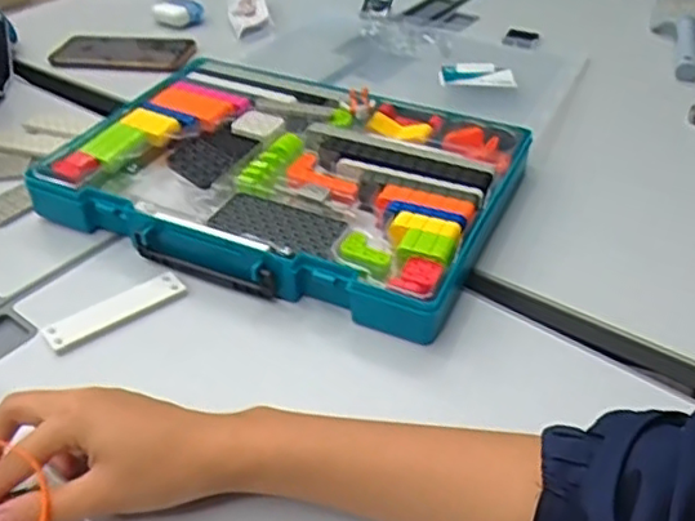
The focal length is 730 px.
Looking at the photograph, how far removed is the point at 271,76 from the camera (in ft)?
2.403

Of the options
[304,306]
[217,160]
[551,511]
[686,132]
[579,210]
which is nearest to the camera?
[551,511]

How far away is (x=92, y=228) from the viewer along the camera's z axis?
599 millimetres

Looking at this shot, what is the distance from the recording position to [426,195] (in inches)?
22.58

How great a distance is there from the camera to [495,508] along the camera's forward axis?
354 mm

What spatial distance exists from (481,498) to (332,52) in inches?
25.56

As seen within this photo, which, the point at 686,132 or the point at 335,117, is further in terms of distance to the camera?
the point at 686,132

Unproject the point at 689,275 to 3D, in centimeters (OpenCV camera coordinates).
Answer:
(44.0, 1.9, 94.5)

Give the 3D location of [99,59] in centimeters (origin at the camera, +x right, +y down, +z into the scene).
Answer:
(-29.3, -23.7, 86.8)

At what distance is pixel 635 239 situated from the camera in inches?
37.28

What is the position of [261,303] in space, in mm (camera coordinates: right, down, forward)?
(-63, 31, 533)

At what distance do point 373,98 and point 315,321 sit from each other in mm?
266

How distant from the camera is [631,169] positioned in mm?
889

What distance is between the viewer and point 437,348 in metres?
0.503

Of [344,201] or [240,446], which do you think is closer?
[240,446]

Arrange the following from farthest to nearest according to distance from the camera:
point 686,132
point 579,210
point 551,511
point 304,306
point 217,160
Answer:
point 579,210 > point 686,132 > point 217,160 > point 304,306 > point 551,511

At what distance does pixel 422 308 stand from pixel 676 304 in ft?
2.056

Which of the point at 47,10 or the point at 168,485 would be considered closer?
the point at 168,485

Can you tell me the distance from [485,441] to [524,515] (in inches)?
1.88

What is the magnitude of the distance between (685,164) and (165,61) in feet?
2.027

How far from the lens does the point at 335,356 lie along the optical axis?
50.2 cm

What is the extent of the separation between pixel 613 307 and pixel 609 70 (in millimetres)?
342

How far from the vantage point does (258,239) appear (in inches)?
21.22
